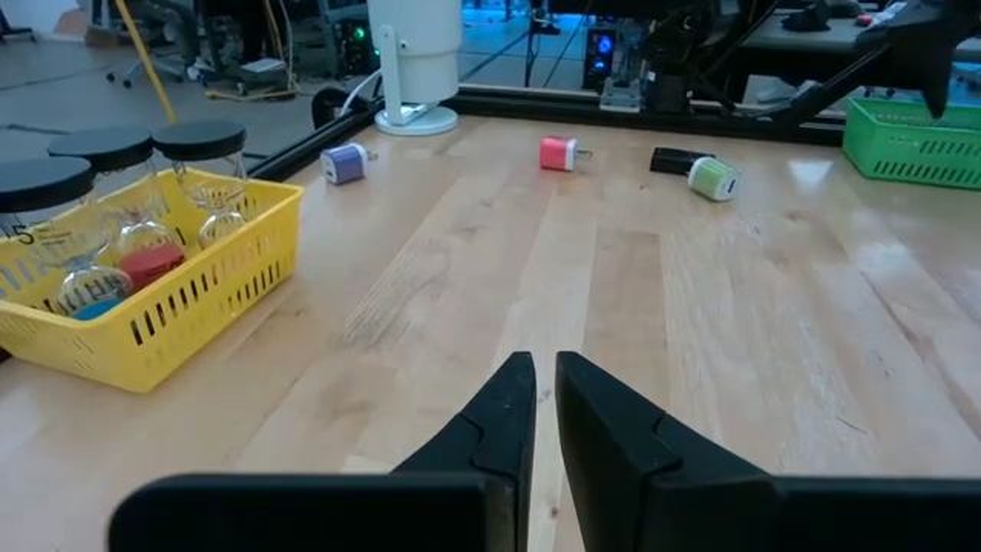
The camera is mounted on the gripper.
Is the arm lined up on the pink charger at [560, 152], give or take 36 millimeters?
No

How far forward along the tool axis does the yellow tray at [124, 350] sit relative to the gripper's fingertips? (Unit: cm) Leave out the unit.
10.2

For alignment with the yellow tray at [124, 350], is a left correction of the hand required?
Yes

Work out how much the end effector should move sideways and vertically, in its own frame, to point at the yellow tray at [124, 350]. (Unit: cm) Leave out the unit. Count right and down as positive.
(-17.9, 5.1)

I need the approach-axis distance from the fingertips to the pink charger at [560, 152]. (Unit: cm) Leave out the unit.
41.2

